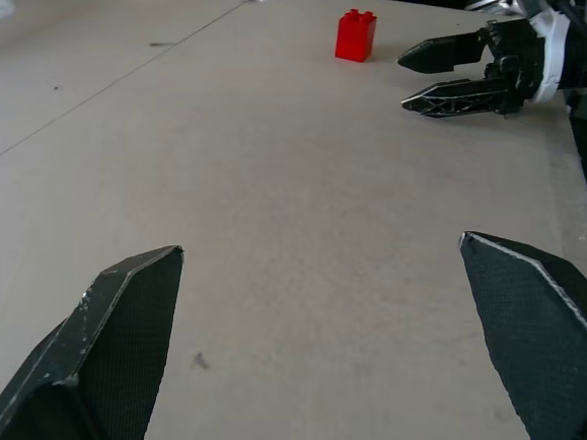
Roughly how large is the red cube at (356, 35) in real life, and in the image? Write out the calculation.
Actual size ≈ 3.8 cm
Edges: (337, 32), (373, 38)
Size in the image = √((373 − 337)² + (38 − 32)²) = 36 px
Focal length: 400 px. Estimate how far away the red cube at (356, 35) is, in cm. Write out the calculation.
Depth = focal length × actual size / size in the image = 400 × 3.8 / 36 = 42.2 cm
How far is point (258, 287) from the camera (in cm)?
20.9
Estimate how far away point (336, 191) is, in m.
0.267
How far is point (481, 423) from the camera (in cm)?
15.7
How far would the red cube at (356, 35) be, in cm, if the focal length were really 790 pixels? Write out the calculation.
Depth = focal length × actual size / size in the image = 790 × 3.8 / 36 = 83.4 cm
